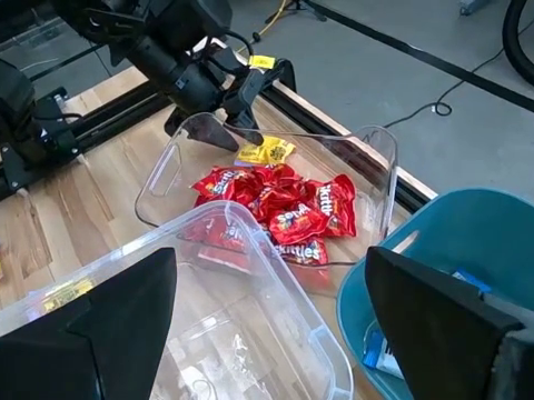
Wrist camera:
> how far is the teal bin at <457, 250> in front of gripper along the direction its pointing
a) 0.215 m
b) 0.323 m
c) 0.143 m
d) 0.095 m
a
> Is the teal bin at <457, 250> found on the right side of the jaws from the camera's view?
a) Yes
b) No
a
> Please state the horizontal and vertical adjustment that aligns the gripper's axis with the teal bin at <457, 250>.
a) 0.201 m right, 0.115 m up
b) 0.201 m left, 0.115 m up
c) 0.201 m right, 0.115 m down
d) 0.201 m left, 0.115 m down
c
